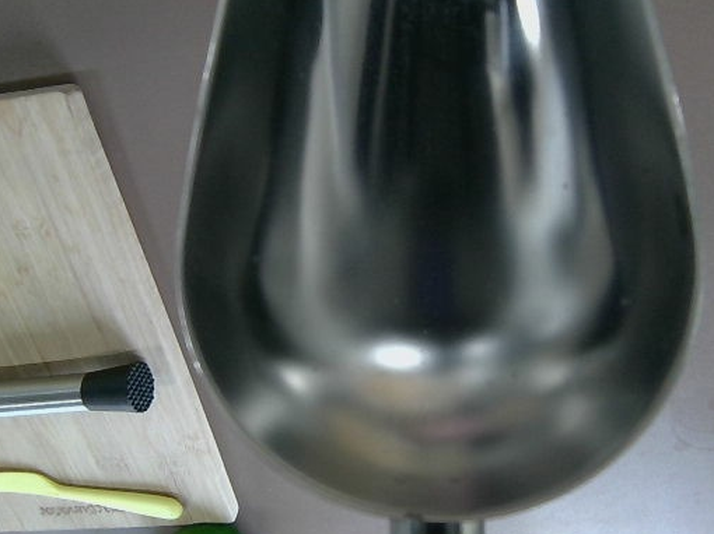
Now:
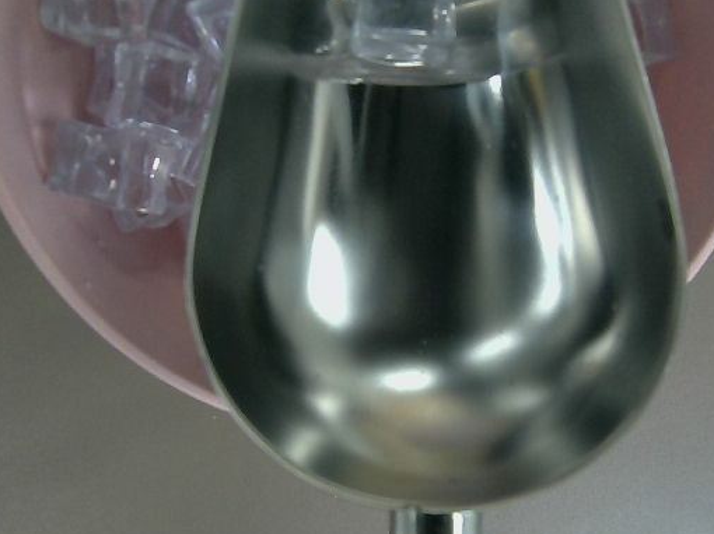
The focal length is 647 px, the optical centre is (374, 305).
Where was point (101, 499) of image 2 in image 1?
out of view
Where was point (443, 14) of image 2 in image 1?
out of view
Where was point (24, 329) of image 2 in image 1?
out of view
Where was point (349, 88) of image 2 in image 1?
out of view
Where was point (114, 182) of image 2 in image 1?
out of view
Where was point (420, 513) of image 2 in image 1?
moved
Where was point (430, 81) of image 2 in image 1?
out of view
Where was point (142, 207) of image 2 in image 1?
out of view
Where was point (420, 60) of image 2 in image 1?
out of view
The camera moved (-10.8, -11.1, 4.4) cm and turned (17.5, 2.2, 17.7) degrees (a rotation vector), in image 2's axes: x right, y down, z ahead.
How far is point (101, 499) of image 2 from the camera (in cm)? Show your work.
Same point in image 1: out of view, so can't triangulate
Depth: about 27.7 cm
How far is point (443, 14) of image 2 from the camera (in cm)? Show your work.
Same point in image 1: out of view, so can't triangulate
Depth: about 14.7 cm
